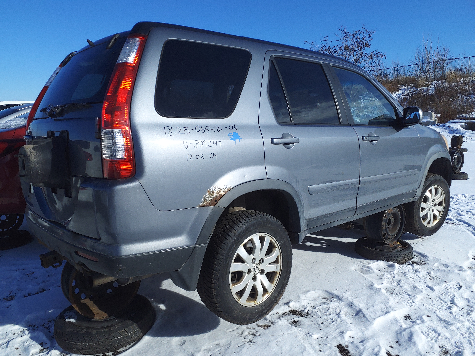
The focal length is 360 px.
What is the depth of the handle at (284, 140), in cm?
219.6
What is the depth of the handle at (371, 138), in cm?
286.4
